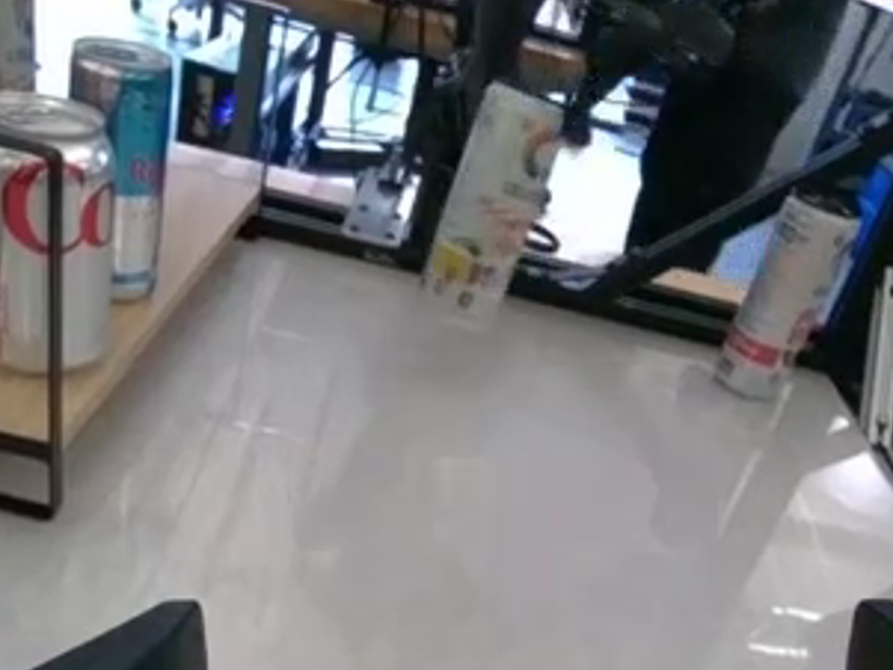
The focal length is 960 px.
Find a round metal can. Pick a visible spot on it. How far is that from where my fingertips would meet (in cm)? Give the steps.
Where the fingertips would meet: at (531, 645), depth ~ 11.0 cm
Round metal can: at (120, 69), depth ~ 49.1 cm
Forward = object depth - fingertip depth = 49.1 - 11.0 = 38.1 cm
Right of the fingertips ~ -17.6 cm
Down from the fingertips ~ -22.9 cm
Straight-line distance = sqrt(forward**2 + right**2 + down**2) = sqrt(38.1**2 + (-17.6)**2 + (-22.9)**2) = 47.8 cm
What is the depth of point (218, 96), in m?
2.368
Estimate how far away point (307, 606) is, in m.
0.468
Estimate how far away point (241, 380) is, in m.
0.628
